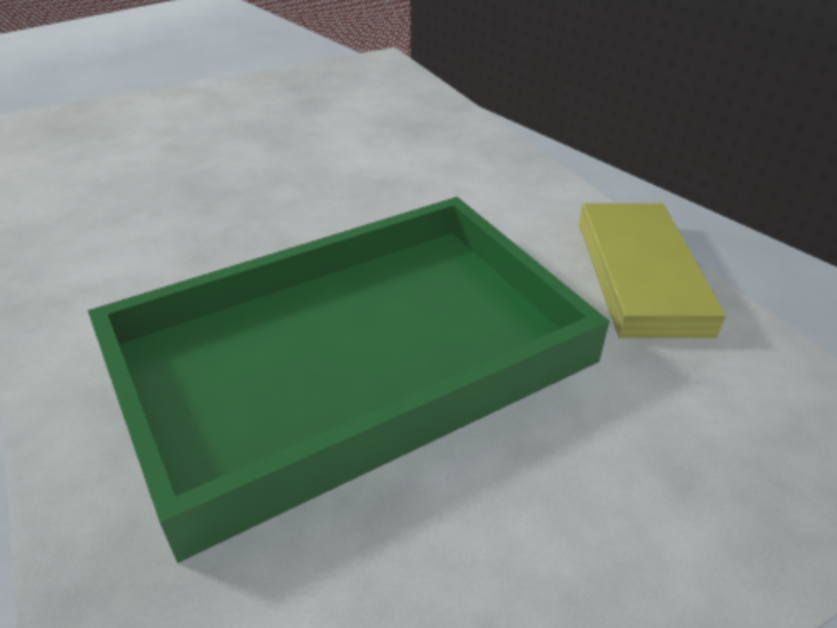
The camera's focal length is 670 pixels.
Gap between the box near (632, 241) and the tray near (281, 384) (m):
0.017 m
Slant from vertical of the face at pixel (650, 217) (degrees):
90°
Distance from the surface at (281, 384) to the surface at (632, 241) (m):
0.189 m
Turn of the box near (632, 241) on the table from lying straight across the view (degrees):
89°
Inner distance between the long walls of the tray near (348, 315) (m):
0.103 m
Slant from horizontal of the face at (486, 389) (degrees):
90°
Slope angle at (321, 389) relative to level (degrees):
0°
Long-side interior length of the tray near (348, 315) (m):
0.171 m
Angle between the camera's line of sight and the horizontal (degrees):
41°
